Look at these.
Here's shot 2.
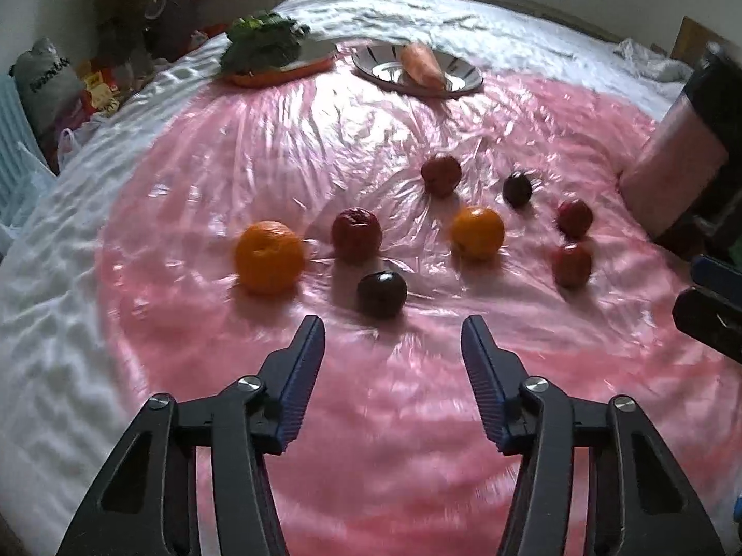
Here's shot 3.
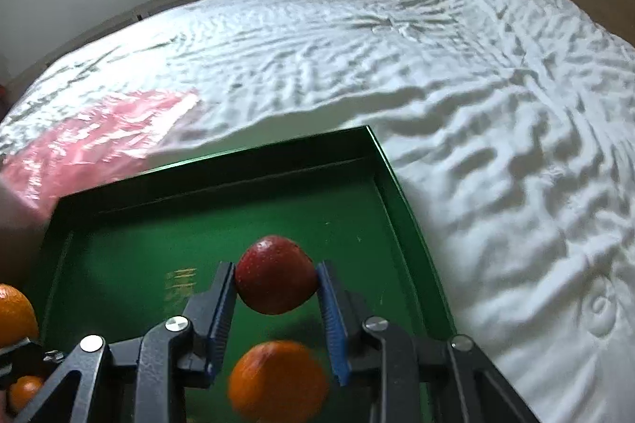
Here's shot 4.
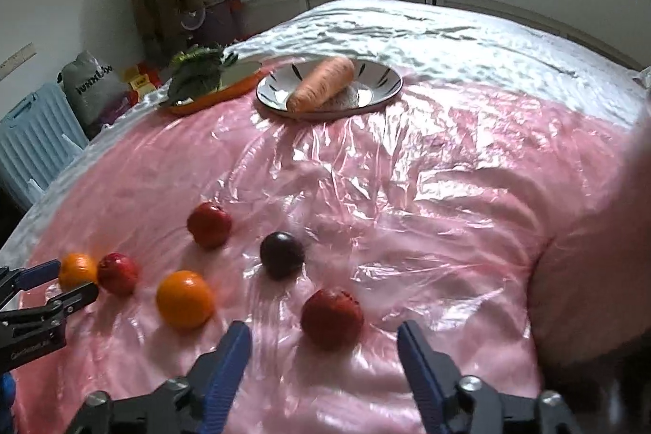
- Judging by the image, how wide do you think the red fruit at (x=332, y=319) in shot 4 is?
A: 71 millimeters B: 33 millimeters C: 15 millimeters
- B
